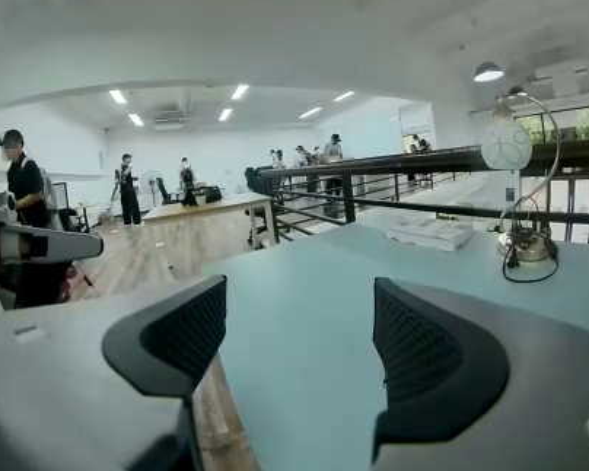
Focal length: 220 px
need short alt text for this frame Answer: Open gripper over a pale blue tabletop, people working in a bright room behind
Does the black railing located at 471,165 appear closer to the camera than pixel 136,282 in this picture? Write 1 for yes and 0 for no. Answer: 1
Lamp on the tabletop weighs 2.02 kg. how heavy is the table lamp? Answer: The lamp weighs 2.02 kg.
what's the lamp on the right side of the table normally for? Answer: Lighting up the area around it
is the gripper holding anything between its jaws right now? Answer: No, there's nothing between the jaws.
